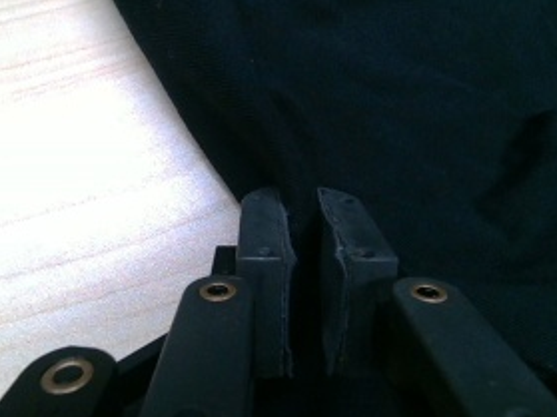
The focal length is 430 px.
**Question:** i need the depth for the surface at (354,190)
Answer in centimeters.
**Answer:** Looks like 10.5cm.

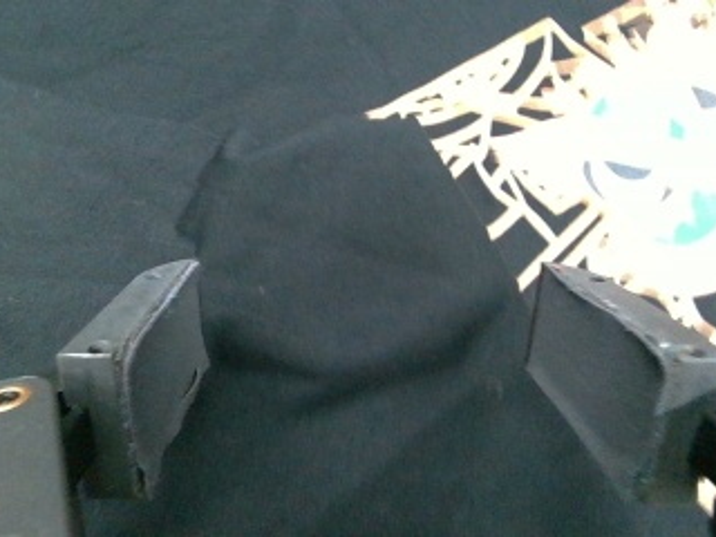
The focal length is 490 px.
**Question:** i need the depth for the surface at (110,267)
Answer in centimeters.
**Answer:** Looks like 13.4cm.

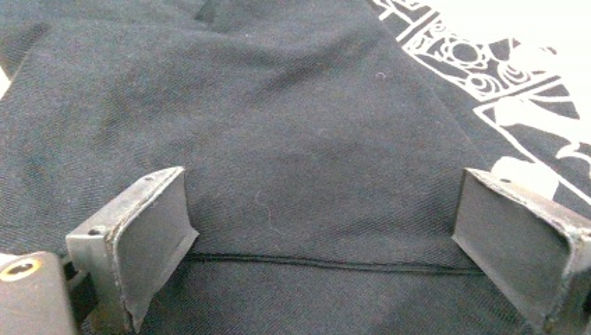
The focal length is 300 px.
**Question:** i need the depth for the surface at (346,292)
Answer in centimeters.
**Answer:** Looks like 8.4cm.

